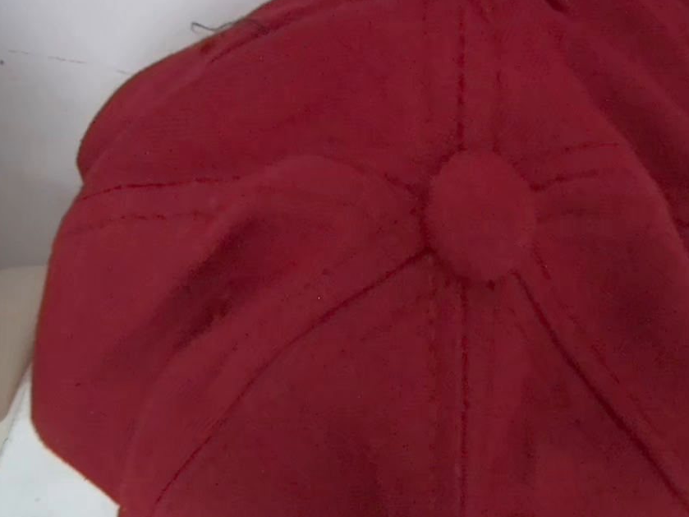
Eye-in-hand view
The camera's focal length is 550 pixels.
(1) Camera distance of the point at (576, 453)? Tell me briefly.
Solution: Depth: 87 mm.
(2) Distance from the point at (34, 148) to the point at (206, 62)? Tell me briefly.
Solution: roughly 97 mm
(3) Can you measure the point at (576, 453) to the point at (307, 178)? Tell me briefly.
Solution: ~66 mm
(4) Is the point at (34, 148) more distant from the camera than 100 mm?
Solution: yes
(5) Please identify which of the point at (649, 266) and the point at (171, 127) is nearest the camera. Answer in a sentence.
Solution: That's the point at (649, 266).
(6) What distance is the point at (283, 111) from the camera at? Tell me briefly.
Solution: Close to 116 mm.
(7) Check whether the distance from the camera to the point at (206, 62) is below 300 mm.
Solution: yes
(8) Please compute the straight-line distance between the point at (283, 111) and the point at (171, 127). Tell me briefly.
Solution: Just about 24 mm.
